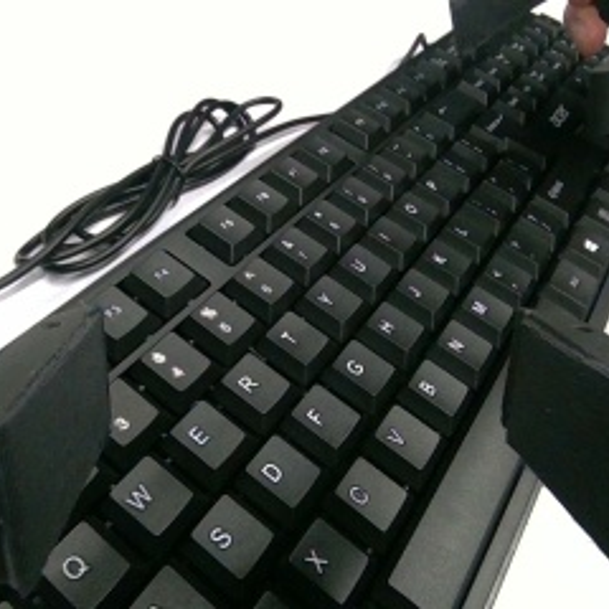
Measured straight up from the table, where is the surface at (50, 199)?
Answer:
0 cm
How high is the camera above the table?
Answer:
14 cm
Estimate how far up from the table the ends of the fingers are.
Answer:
5 cm
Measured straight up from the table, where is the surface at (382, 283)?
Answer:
2 cm
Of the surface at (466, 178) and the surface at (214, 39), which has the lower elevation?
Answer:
The surface at (214, 39)
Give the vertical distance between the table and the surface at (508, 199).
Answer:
2 cm
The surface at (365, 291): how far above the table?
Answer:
2 cm
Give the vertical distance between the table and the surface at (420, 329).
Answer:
2 cm
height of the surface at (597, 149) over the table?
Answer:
2 cm
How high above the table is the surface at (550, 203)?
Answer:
2 cm
